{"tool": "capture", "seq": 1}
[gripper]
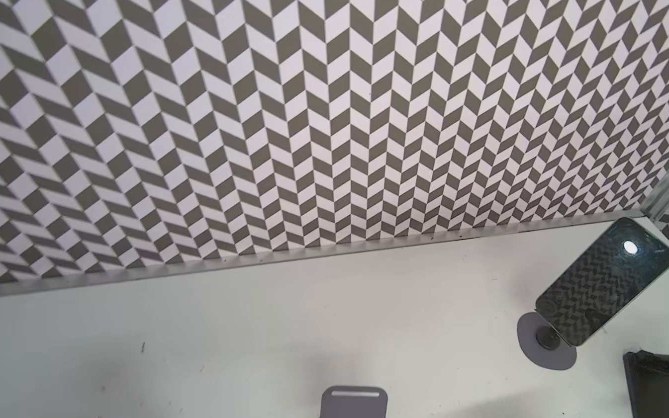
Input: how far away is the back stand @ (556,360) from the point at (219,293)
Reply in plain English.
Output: 47 centimetres or so.
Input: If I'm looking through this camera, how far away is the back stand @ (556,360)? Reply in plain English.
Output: 39 centimetres.
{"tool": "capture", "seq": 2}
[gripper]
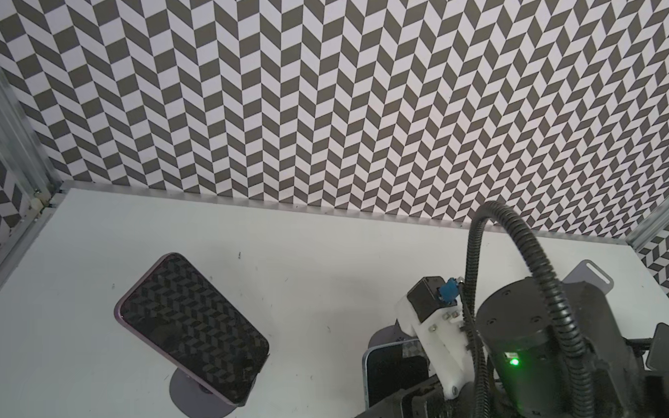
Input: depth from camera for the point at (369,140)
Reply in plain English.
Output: 57 centimetres.
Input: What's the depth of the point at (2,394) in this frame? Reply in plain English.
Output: Roughly 38 centimetres.
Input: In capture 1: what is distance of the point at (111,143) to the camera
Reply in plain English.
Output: 43 centimetres or so.
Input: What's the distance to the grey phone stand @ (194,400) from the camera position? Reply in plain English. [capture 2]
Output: 39 centimetres.
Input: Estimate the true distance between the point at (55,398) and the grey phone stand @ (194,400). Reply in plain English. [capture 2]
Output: The distance is about 13 centimetres.
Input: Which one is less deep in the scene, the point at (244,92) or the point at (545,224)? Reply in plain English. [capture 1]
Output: The point at (244,92) is the nearer one.
